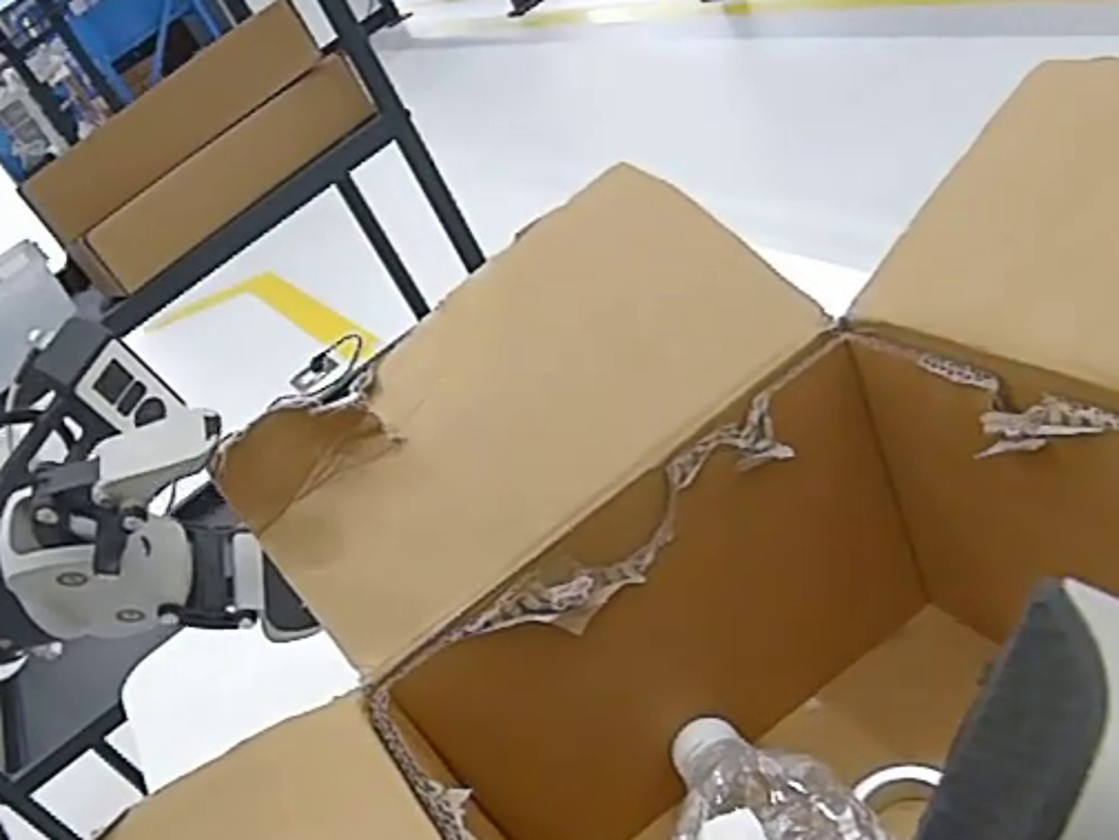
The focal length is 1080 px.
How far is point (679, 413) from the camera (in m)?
0.41
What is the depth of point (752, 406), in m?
0.40
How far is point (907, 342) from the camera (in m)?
0.39
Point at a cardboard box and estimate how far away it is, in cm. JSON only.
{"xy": [302, 123], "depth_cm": 96.8}
